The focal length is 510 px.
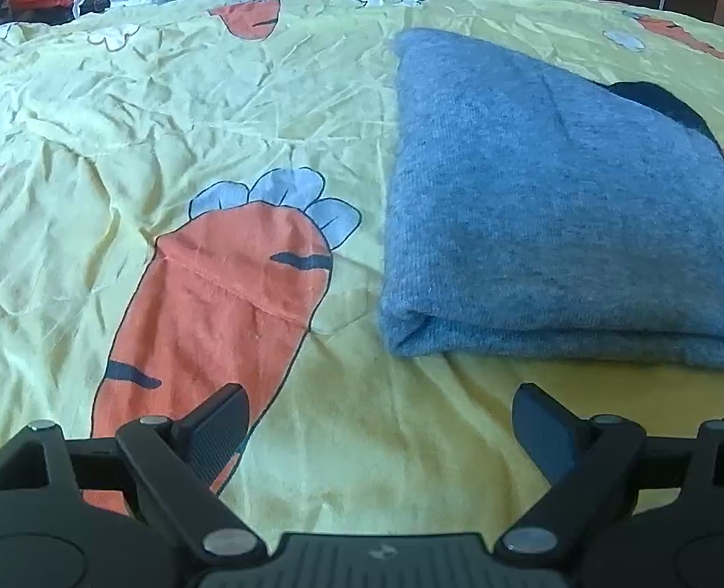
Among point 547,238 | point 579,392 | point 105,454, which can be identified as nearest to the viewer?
point 105,454

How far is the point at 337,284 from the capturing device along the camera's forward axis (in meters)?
0.234

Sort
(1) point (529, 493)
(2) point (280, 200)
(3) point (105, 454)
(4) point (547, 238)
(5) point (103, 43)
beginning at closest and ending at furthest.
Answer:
1. (3) point (105, 454)
2. (1) point (529, 493)
3. (4) point (547, 238)
4. (2) point (280, 200)
5. (5) point (103, 43)

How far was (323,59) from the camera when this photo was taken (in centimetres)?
43.8

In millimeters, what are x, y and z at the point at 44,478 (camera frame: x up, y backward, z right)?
(-37, -81, -62)

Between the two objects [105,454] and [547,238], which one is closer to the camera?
[105,454]

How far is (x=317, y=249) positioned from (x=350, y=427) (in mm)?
99

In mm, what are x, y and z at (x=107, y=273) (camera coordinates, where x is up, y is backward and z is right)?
(9, -239, -131)

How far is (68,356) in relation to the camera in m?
0.202

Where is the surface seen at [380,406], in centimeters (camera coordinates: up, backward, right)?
(-4.3, -19.1, 0.7)

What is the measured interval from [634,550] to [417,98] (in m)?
0.254

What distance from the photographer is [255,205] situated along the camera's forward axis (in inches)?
10.82

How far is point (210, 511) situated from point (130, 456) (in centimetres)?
2.2

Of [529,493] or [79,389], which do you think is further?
[79,389]

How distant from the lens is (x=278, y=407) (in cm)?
19.0

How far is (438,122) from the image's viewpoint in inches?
9.50

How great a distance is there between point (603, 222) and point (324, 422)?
161mm

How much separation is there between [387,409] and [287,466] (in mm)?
44

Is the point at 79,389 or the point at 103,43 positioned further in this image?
the point at 103,43

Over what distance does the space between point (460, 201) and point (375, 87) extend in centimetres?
21.3

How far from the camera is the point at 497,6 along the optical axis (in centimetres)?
57.5

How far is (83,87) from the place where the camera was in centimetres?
40.2

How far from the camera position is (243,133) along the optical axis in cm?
33.8
